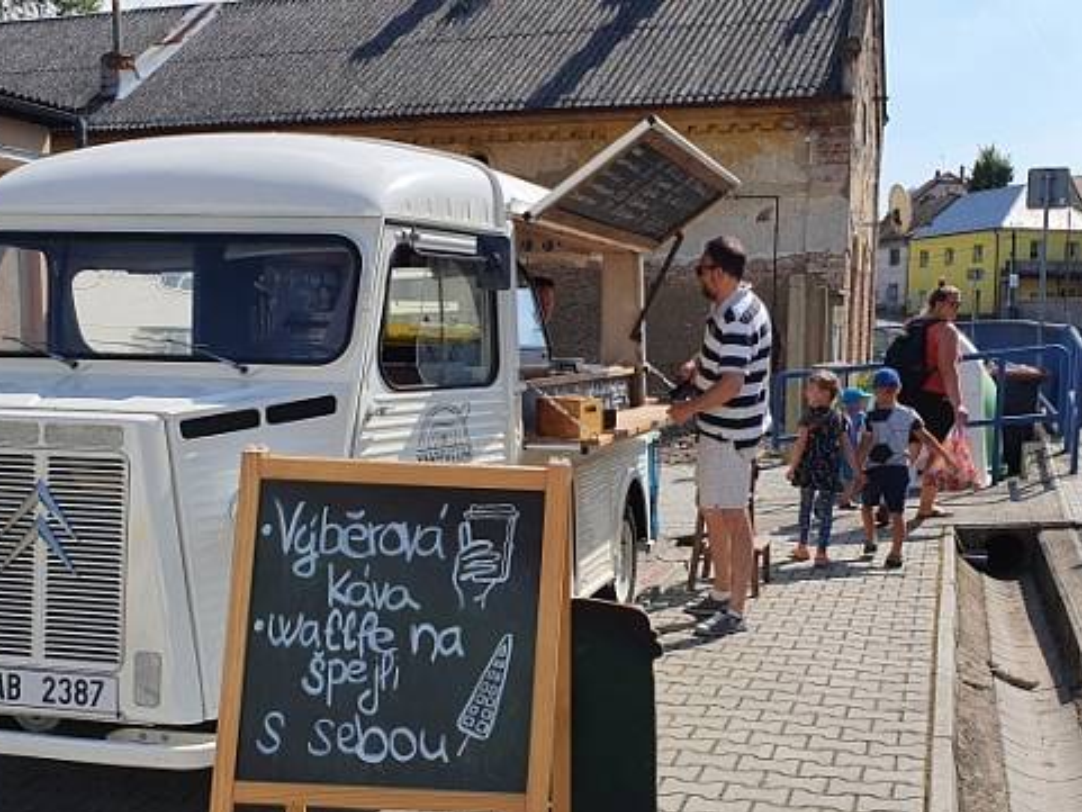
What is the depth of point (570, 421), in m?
6.645
